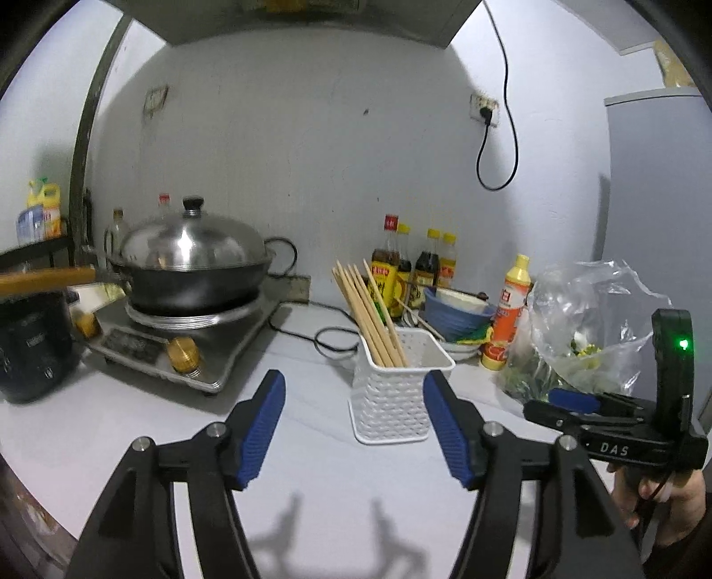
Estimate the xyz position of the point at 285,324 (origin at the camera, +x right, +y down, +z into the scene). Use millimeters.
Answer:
(-152, 47, 604)

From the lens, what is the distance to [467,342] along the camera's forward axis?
1.588ft

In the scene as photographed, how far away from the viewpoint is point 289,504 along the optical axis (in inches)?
8.29

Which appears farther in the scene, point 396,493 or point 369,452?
point 369,452

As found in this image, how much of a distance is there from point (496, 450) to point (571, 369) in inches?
13.01

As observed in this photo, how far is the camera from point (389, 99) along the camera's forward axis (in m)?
0.574

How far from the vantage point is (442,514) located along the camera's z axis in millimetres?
209

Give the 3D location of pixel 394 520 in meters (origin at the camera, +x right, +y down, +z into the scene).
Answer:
(0.041, 0.213, 0.204)

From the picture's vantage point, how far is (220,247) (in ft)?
1.257

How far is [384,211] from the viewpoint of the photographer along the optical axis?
2.221 ft

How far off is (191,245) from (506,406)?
0.571 meters

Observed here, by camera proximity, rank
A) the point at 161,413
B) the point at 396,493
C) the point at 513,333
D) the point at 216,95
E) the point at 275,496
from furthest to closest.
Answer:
the point at 216,95 → the point at 513,333 → the point at 161,413 → the point at 396,493 → the point at 275,496

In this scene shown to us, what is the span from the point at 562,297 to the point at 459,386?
0.235m

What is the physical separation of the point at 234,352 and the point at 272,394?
0.251 metres

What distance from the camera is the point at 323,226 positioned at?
689 millimetres

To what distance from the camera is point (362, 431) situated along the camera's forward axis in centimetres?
30.4

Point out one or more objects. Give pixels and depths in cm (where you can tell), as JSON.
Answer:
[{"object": "black pot", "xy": [31, 343]}, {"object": "dark wok", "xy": [196, 276], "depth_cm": 32.9}, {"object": "induction cooker", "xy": [178, 339], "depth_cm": 28.7}, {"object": "black power cord", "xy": [329, 339]}, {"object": "orange squeeze bottle", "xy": [507, 321], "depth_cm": 46.8}, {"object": "pale countertop", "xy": [134, 428], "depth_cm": 23.9}]

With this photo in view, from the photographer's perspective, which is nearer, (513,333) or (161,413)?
(161,413)
